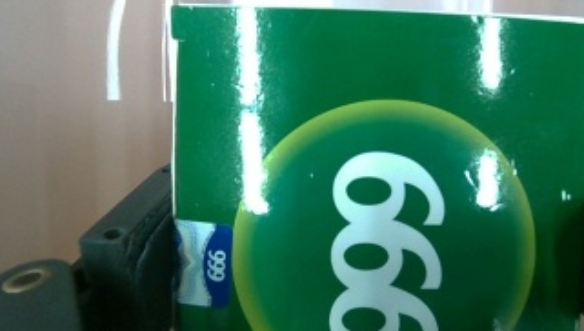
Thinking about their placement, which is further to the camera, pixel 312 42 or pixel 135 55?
pixel 135 55

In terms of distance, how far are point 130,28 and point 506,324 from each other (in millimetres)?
204

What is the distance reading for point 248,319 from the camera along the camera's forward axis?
76mm

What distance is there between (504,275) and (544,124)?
2.9 cm

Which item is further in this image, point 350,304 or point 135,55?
point 135,55

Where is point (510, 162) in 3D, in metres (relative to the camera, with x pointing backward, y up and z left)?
(-0.070, 0.000, -0.040)

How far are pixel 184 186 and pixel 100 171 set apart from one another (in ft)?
0.506

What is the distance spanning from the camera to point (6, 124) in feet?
0.702

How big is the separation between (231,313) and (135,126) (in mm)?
153

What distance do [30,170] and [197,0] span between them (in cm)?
12.2

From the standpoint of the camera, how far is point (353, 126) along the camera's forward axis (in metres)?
0.071

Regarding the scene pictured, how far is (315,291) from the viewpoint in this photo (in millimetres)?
74

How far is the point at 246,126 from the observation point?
0.073 metres

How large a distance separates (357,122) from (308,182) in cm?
1.4

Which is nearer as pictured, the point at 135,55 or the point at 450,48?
the point at 450,48

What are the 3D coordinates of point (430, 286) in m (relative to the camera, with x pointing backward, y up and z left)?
(-0.072, -0.022, -0.026)

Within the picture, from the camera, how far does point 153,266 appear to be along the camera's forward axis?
73mm

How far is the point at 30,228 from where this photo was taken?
21.6cm

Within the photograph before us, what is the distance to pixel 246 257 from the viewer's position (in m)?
0.075

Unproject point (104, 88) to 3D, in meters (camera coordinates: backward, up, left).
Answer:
(-0.206, 0.039, 0.094)

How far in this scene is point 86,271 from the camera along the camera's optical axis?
68 millimetres
